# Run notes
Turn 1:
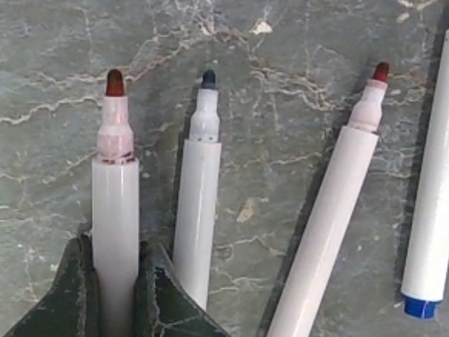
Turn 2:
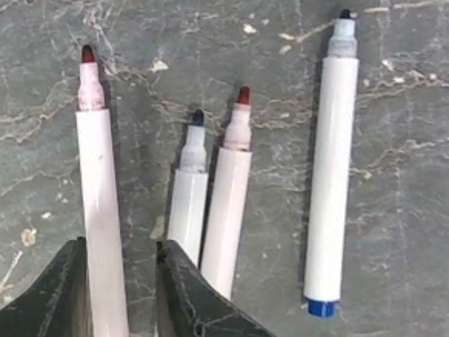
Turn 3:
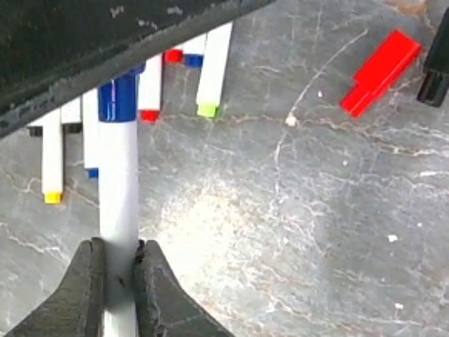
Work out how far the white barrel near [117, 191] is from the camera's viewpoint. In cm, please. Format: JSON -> {"value_cm": 14}
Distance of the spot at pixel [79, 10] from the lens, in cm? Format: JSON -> {"value_cm": 10}
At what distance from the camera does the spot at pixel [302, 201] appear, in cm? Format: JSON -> {"value_cm": 25}
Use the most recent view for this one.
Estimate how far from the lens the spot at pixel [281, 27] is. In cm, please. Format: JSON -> {"value_cm": 26}
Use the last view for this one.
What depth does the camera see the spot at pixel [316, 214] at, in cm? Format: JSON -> {"value_cm": 25}
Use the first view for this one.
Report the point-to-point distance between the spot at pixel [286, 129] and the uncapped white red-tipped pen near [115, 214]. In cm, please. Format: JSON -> {"value_cm": 6}
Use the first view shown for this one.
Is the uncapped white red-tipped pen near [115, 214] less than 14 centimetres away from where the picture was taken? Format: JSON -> {"value": true}
